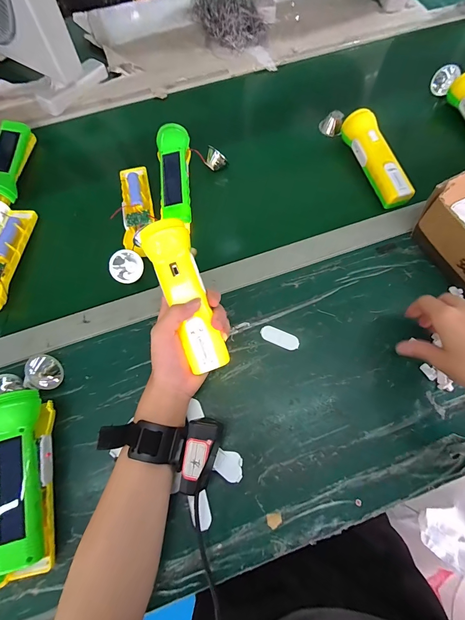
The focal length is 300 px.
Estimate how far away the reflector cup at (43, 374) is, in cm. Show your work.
Endpoints: (23, 372), (64, 372)
Physical span ≈ 4.8 cm
Apparent span = 64 − 23 = 41 px
Depth = focal length × physical span / apparent span = 300 × 4.8 / 41 = 35.1 cm
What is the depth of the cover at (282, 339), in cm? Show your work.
Endpoints: (260, 330), (299, 346)
Physical span ≈ 5.4 cm
Apparent span = √((299 − 260)² + (346 − 330)²) = 42 px
Depth = focal length × physical span / apparent span = 300 × 5.4 / 42 = 38.6 cm
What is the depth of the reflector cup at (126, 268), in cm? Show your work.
Endpoints: (108, 266), (144, 266)
Physical span ≈ 5.0 cm
Apparent span = 144 − 108 = 36 px
Depth = focal length × physical span / apparent span = 300 × 5.0 / 36 = 41.7 cm
